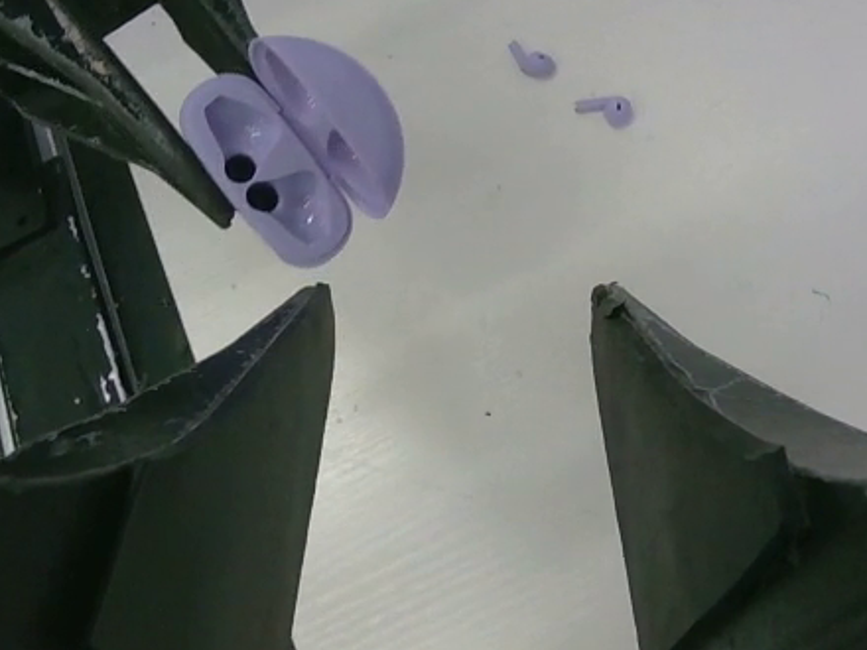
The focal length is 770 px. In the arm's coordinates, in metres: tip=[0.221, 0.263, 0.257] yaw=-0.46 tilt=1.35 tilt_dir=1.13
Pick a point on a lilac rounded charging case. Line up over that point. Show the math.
Lilac rounded charging case: at (300, 140)
Going straight down, the gripper lands at: (520, 474)
Gap right in the image ~ -0.037 m
Gap up in the image ~ 0.041 m
Image right, in the arm's axes = (cos(yaw), sin(yaw)) = (cos(-0.46), sin(-0.46)) = (0.896, -0.444)
Image up, in the arm's axes = (-sin(yaw), cos(yaw)) = (0.444, 0.896)
Move = gap right * image right + gap up * image up = -0.037 * (0.896, -0.444) + 0.041 * (0.444, 0.896) = (-0.015, 0.053) m
Goal = tip + move = (0.221, 0.263) + (-0.015, 0.053) = (0.206, 0.316) m
Length of the move = sqrt((-0.015)**2 + 0.053**2) = 0.055 m
Lined up to begin with (within 0.02 m)? 0.055 >= 0.02, so no
